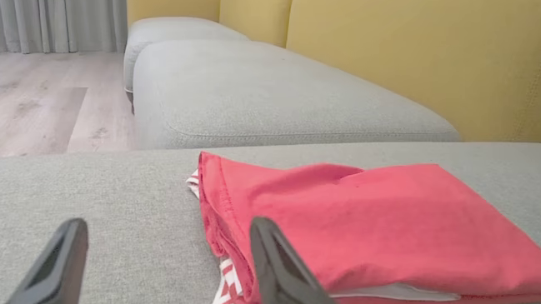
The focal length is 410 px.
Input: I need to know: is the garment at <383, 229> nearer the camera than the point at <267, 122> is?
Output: yes
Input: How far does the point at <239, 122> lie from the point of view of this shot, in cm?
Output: 68.9
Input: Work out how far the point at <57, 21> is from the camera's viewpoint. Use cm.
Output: 322.5
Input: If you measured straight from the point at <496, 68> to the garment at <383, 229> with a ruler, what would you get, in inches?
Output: 26.3
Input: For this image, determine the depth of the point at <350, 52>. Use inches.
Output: 50.4
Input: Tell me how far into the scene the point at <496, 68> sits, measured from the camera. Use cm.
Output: 82.9
